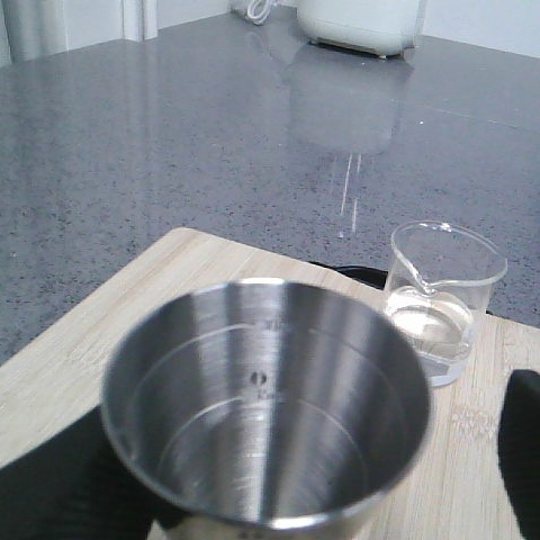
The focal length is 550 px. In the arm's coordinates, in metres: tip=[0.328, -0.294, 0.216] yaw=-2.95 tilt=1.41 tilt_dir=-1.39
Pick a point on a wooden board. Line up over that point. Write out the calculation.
Wooden board: pixel (451, 497)
Where the gripper would land: (341, 405)
Error right in the image ≈ 0.052 m
Error up in the image ≈ 0.046 m (measured in the arm's xy plane; from this camera angle, the point appears below the landing spot)
Image right, in the arm's axes = (cos(yaw), sin(yaw)) = (cos(-2.95), sin(-2.95)) = (-0.982, -0.190)
Image up, in the arm's axes = (-sin(yaw), cos(yaw)) = (0.190, -0.982)
Move = error right × image right + error up × image up = 0.052 × (-0.982, -0.190) + 0.046 × (0.190, -0.982) = (-0.042, -0.055) m
Target = tip + move = (0.328, -0.294) + (-0.042, -0.055) = (0.286, -0.349) m
Length of the move = √((-0.042)² + (-0.055)²) = 0.069 m
Already lined up (within 0.02 m)? 0.069 ≥ 0.02, so no
